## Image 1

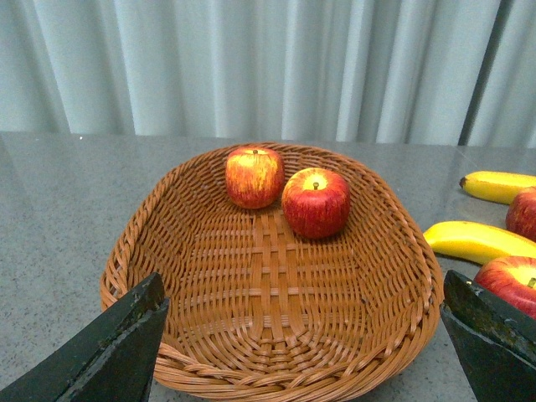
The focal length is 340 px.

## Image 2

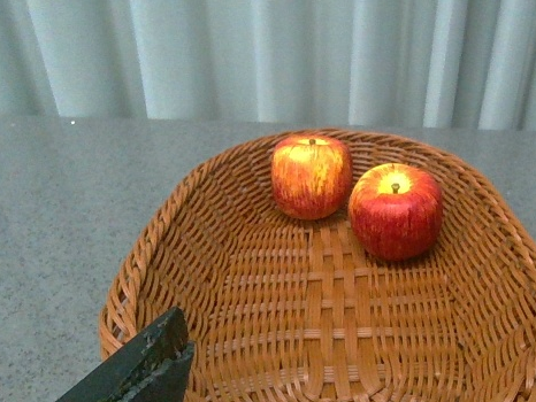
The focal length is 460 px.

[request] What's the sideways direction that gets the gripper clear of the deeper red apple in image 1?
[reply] left
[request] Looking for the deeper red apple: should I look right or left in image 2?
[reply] right
